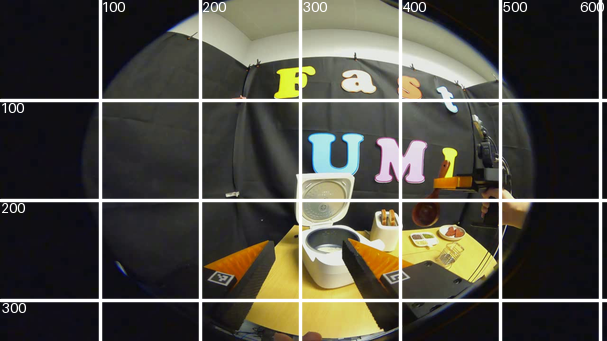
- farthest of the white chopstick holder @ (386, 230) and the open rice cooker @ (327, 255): The white chopstick holder
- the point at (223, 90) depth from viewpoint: 75.5 cm
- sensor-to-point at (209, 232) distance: 69.7 cm
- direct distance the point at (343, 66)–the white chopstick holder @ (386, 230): 119.7 cm
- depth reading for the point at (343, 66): 81.5 cm
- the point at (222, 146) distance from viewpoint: 82.6 cm
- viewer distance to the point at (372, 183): 86.0 cm
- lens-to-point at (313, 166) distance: 92.5 cm
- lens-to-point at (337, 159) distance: 89.3 cm
